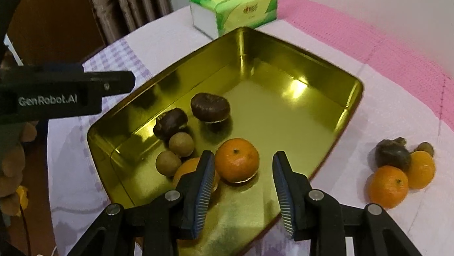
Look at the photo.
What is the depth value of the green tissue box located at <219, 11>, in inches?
11.1 inches
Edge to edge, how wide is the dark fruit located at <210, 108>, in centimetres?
4.0 centimetres
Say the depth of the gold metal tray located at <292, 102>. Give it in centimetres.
23.0 centimetres
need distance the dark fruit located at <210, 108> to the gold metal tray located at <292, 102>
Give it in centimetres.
9.6 centimetres
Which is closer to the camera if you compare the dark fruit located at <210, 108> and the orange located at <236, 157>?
The orange
